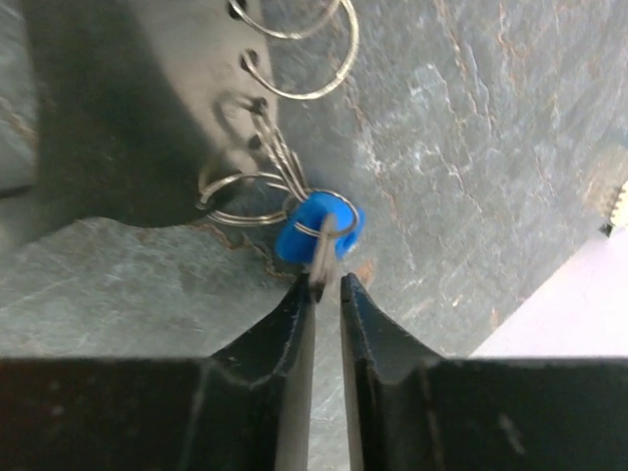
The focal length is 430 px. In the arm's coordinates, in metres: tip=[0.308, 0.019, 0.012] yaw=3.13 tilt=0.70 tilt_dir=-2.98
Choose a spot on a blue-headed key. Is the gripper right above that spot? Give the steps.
Blue-headed key: at (296, 245)
Going straight down, the gripper lands at: (317, 271)
Gap right in the picture ≈ -0.011 m
Gap up in the picture ≈ 0.024 m
Picture right, in the arm's axes = (cos(yaw), sin(yaw)) = (cos(3.13), sin(3.13)) = (-1.000, 0.012)
Picture up, in the arm's axes = (-sin(yaw), cos(yaw)) = (-0.012, -1.000)
Move = gap right × picture right + gap up × picture up = -0.011 × (-1.000, 0.012) + 0.024 × (-0.012, -1.000) = (0.011, -0.024) m
Goal = tip + move = (0.308, 0.019) + (0.011, -0.024) = (0.319, -0.005) m
Length of the move = √(0.011² + (-0.024)²) = 0.026 m
Lined up (within 0.02 m)? 0.026 ≥ 0.02, so no
